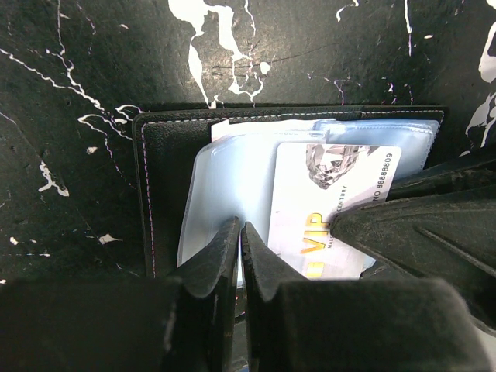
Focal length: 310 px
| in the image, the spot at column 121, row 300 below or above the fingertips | below |
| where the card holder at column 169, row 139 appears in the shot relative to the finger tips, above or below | above |
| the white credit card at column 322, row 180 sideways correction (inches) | right by 1.5 |
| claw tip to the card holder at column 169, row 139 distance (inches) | 2.2 |
